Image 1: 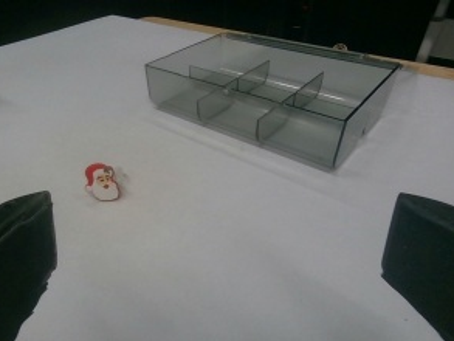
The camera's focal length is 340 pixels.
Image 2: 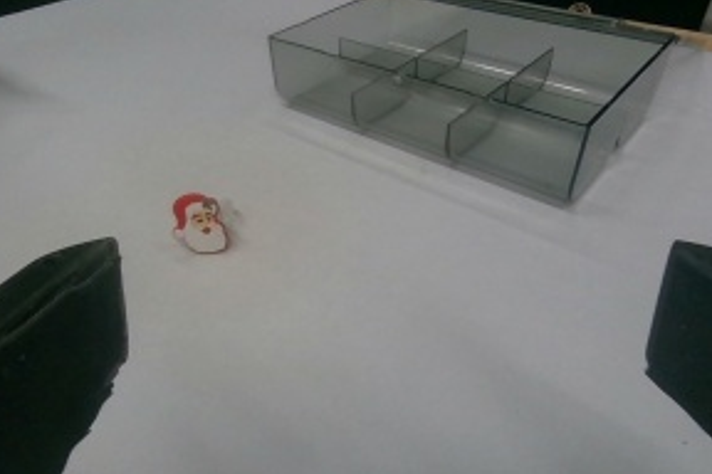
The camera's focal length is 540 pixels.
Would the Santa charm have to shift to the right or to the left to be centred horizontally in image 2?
right
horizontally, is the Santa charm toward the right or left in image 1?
left
